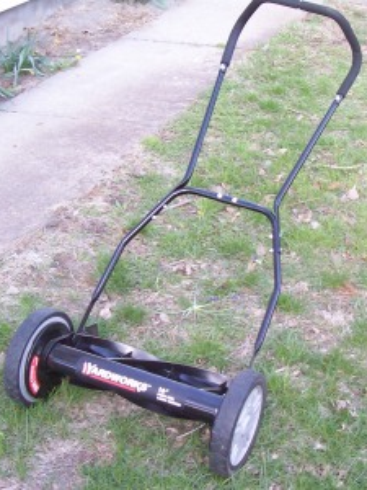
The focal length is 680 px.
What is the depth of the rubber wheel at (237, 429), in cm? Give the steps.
Endpoints: (255, 371), (218, 475)
Actual size ~ 26.5 cm
Size in pixels = sqrt((255 - 218)**2 + (475 - 371)**2) = 110 px
Distance = focal length * actual size / size in pixels = 680 * 26.5 / 110 = 163.8 cm
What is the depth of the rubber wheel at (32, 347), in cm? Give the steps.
Endpoints: (48, 308), (24, 405)
Actual size ~ 26.8 cm
Size in pixels = sqrt((48 - 24)**2 + (405 - 308)**2) = 100 px
Distance = focal length * actual size / size in pixels = 680 * 26.8 / 100 = 182.2 cm
